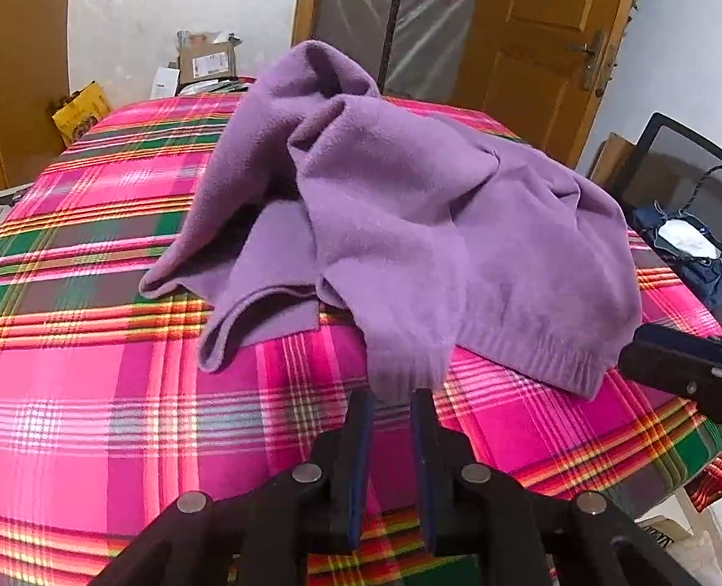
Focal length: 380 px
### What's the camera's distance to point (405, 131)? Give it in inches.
~6.4 in

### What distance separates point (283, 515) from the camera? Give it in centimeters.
~6.5 cm

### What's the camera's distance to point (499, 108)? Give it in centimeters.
~126.8 cm

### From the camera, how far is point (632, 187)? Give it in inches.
~31.3 in

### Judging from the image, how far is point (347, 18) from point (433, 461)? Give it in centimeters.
~181.4 cm

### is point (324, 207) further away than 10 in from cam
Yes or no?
no

